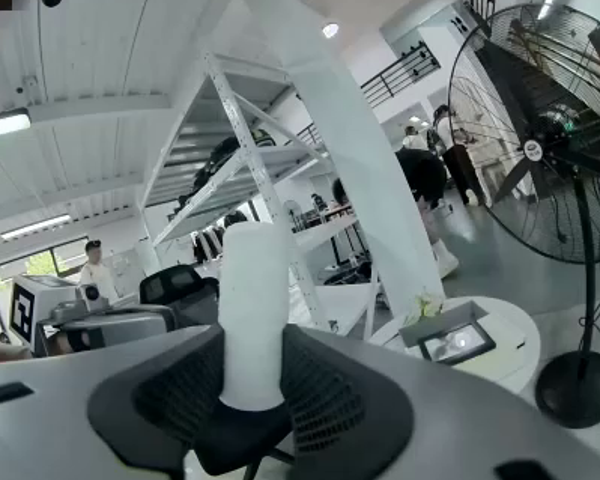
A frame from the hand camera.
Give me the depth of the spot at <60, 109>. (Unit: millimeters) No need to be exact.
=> 1080
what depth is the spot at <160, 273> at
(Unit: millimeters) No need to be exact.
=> 1065
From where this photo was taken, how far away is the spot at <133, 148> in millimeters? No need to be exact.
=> 2403
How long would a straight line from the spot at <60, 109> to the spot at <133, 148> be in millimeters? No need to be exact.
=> 1351
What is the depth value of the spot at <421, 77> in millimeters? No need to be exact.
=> 4295
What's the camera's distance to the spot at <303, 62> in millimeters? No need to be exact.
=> 934
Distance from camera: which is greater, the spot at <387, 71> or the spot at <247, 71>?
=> spot at <387, 71>
